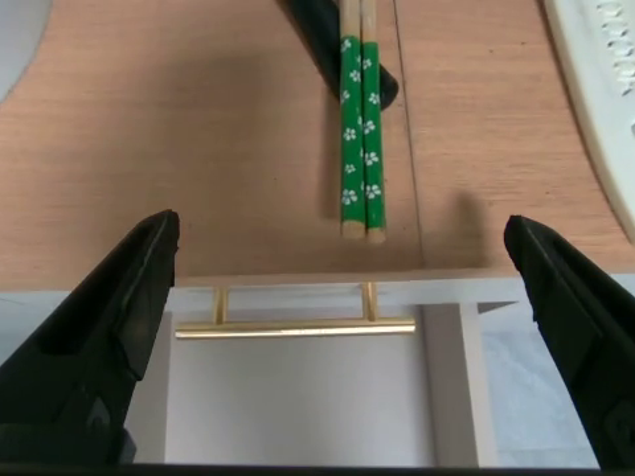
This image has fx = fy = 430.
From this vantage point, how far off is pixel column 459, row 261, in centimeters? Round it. About 16 centimeters from the camera.
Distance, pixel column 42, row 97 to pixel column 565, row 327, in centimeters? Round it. Best guess: 20 centimeters.
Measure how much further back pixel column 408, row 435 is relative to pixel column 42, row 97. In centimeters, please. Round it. I'd say 34 centimeters.
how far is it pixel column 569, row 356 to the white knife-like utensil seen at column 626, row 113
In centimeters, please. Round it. Roughly 13 centimeters in a straight line.
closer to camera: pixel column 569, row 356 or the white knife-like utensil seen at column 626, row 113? Going with pixel column 569, row 356.
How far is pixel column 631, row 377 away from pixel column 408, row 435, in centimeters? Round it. My estimate is 50 centimeters.
